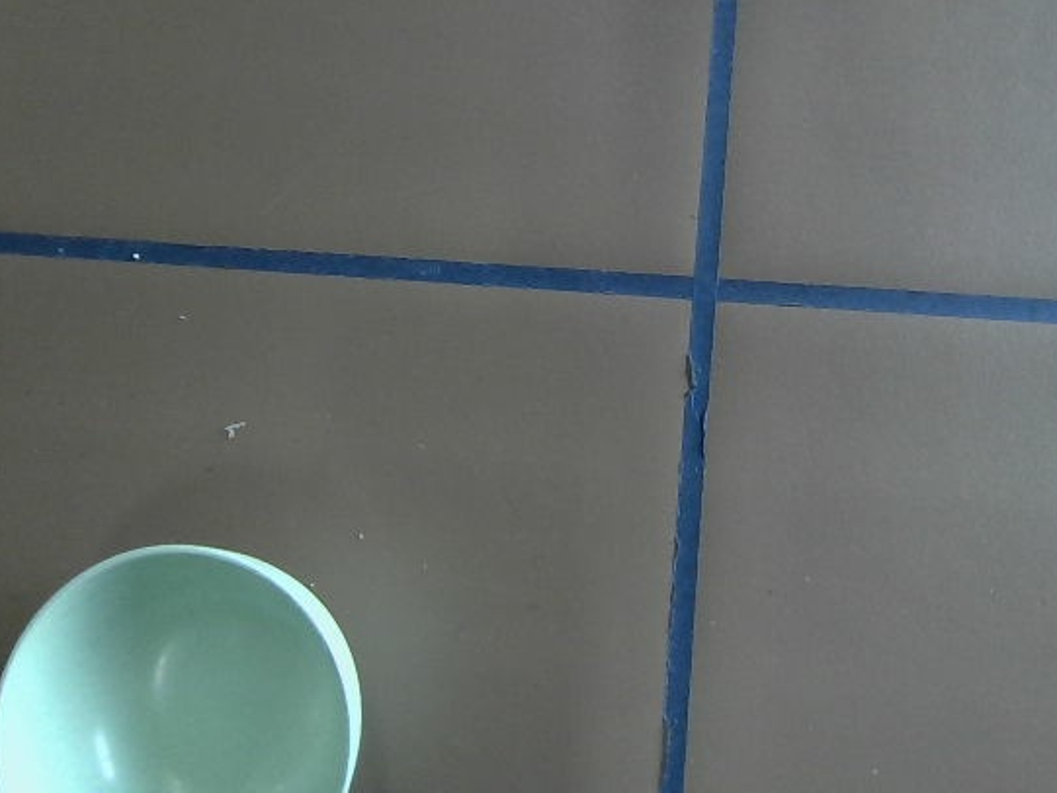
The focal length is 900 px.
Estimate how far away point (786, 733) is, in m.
0.370
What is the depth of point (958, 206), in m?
0.387
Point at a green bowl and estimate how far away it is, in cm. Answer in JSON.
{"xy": [182, 667], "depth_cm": 37.7}
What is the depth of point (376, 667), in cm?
38.2
